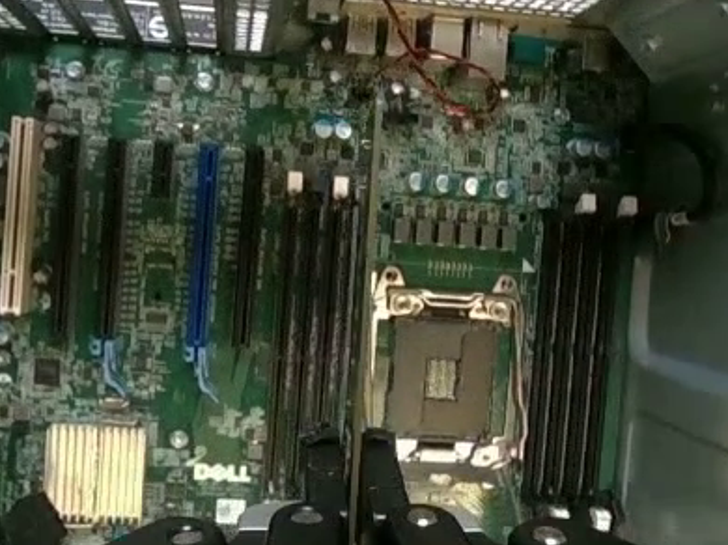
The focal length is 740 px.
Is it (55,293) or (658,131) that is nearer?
(55,293)

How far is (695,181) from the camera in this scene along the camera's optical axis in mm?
328

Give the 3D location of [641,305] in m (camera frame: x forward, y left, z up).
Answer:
(0.364, -0.131, -0.015)

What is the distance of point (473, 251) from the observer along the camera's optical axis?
1.159 feet

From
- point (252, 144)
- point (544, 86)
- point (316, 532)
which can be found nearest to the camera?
point (316, 532)

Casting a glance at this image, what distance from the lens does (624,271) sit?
1.205 ft

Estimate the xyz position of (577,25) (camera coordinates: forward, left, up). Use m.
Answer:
(0.323, -0.092, 0.107)

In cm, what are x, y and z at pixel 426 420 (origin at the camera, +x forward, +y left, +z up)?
(35.1, -2.9, -6.9)

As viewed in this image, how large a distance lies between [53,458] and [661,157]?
30.6 centimetres

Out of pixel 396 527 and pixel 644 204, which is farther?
pixel 644 204

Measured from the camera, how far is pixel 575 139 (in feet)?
1.175

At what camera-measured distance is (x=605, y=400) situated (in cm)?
36.6

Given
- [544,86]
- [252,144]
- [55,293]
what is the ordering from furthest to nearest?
[544,86] → [252,144] → [55,293]

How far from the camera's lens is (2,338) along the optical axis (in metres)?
0.309

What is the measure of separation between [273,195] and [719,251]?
18.8 cm

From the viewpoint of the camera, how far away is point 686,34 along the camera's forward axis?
271 millimetres

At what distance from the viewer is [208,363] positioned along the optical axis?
334 mm

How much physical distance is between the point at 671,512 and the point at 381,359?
13.8 cm

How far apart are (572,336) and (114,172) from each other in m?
0.226

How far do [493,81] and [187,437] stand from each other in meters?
0.215

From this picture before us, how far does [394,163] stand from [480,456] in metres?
0.144

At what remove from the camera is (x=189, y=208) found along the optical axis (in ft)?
1.078
